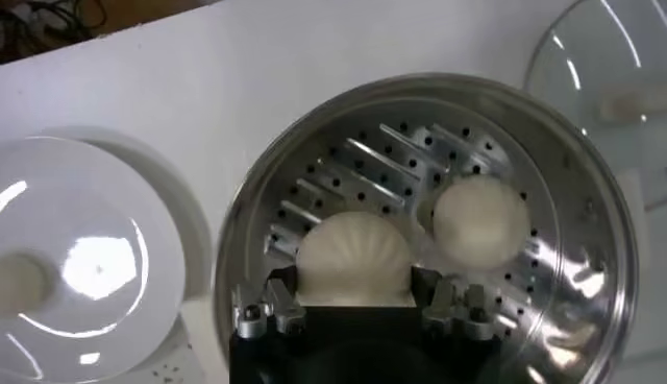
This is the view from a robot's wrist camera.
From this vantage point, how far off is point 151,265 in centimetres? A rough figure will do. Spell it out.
Forty-five centimetres
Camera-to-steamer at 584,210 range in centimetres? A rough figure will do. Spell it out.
Twenty-seven centimetres
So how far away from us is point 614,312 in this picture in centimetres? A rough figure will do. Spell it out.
Twenty-five centimetres
